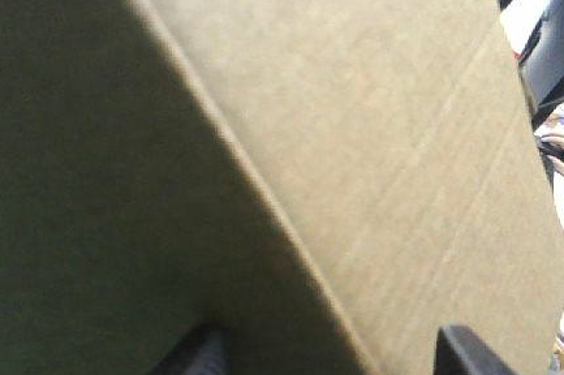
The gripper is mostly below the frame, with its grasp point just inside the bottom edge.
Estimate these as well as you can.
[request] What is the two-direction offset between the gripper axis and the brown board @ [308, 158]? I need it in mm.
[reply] 5 mm left; 39 mm up
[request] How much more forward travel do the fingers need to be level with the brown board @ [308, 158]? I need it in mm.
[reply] about 9 mm
